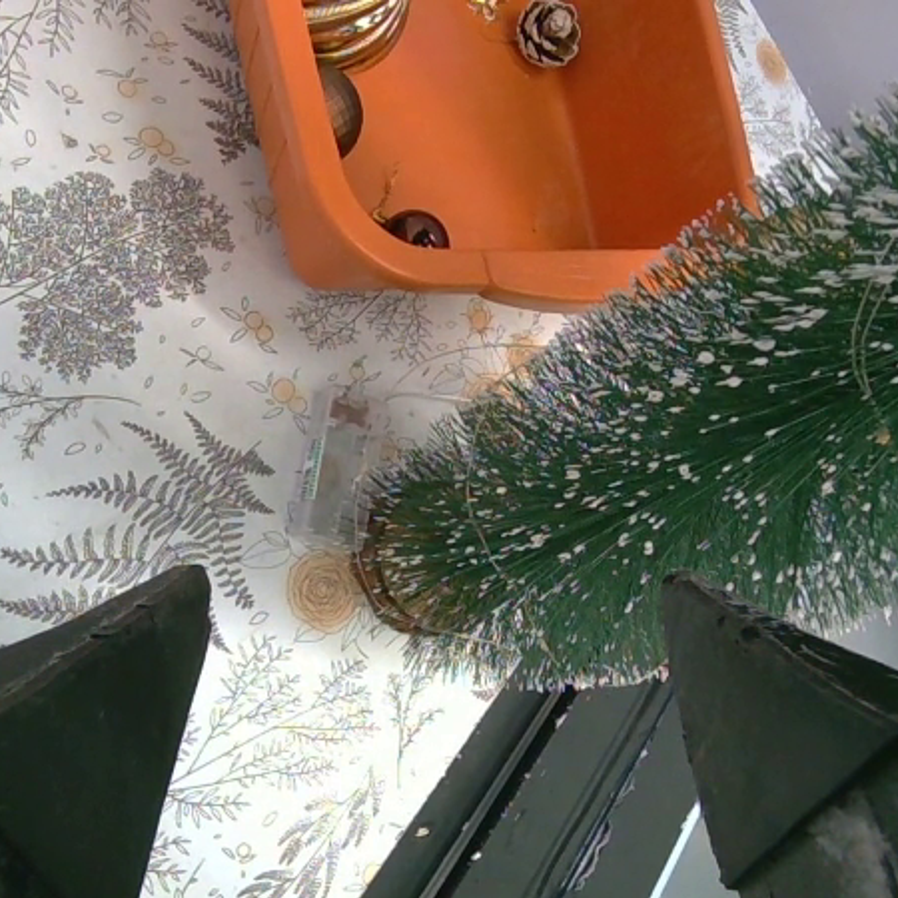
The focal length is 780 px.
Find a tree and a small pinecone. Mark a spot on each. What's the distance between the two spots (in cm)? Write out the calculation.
Tree: pixel (821, 418), depth ≈ 16.1 cm
Small pinecone: pixel (553, 48), depth ≈ 47.3 cm
Gap across the image ≈ 25.4 cm
Depth gap = 47.3 - 16.1 = 31.2 cm
Total distance = √(gap across the image² + depth gap²) = √(25.4² + 31.2²) = 40.2 cm
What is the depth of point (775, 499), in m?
0.179
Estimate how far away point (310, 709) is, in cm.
36.5
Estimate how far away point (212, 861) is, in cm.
33.3
